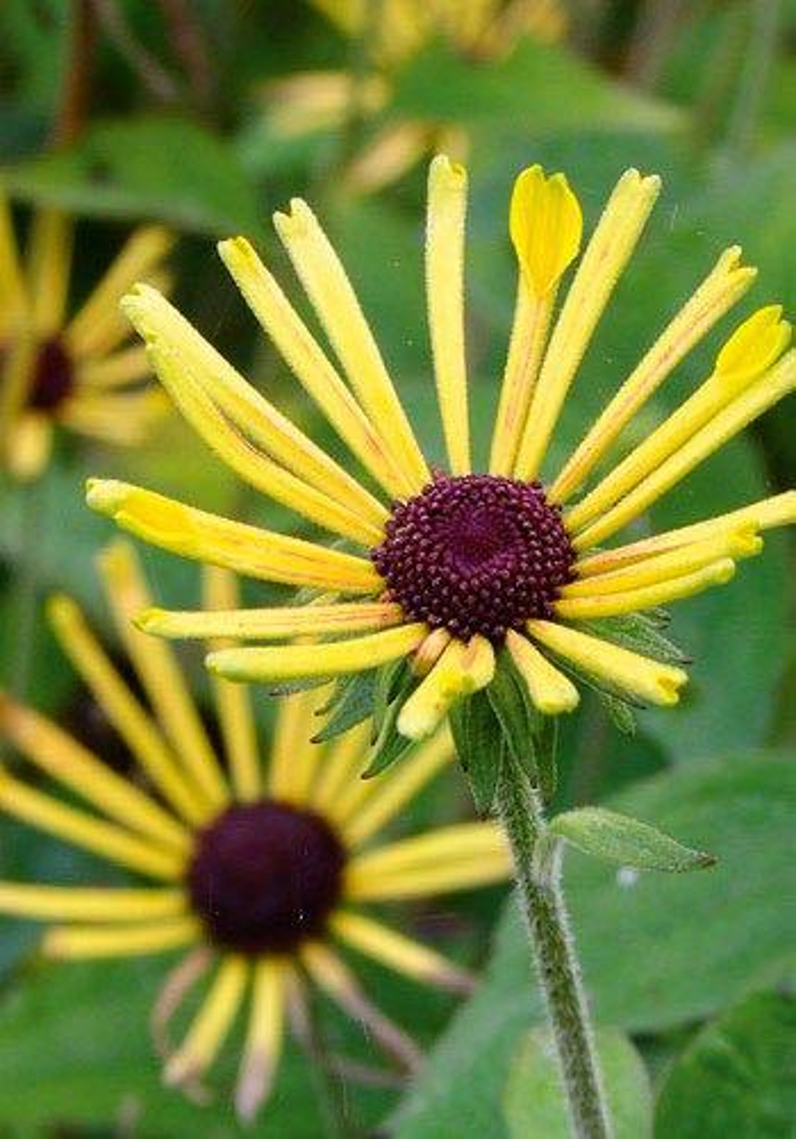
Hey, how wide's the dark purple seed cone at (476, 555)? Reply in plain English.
The width of the dark purple seed cone at (476, 555) is 0.015 metres.
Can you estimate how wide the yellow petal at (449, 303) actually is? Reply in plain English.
For the yellow petal at (449, 303), the width is 0.003 metres.
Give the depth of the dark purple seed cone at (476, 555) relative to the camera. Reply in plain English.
From the look of it, the dark purple seed cone at (476, 555) is 0.250 metres from the camera.
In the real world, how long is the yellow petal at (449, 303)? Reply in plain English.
The physical length of the yellow petal at (449, 303) comes to roughly 0.025 metres.
